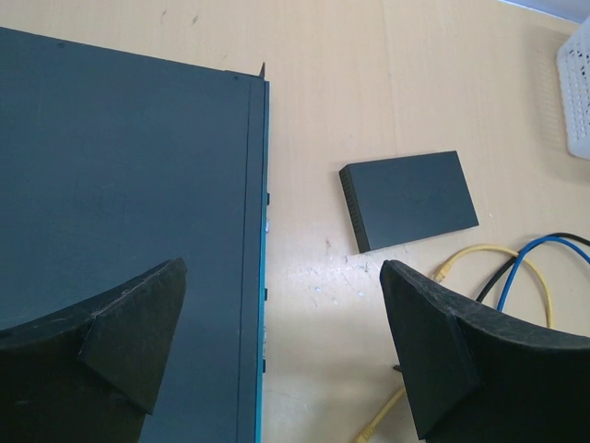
- front-most of pixel column 134, row 429, pixel column 470, row 148: pixel column 134, row 429
- front-most of pixel column 112, row 54, pixel column 112, row 331: pixel column 112, row 331
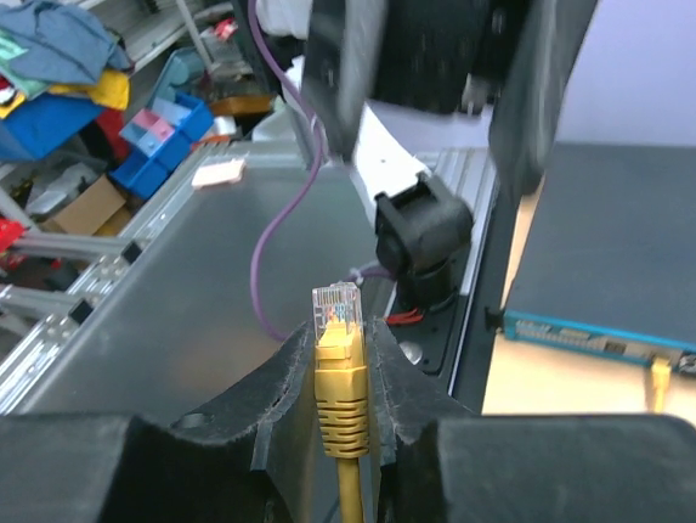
- front-most of pixel column 487, row 88, pixel column 346, row 93: pixel column 346, row 93
- front-most of pixel column 633, row 330, pixel column 226, row 170: pixel column 633, row 330
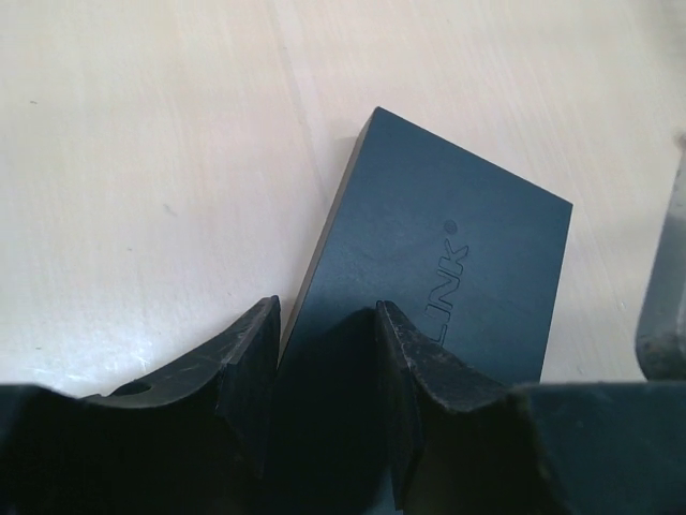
- front-most of pixel column 73, row 140, pixel column 309, row 333: pixel column 309, row 333
- front-most of pixel column 405, row 461, pixel column 66, row 393: pixel column 405, row 461
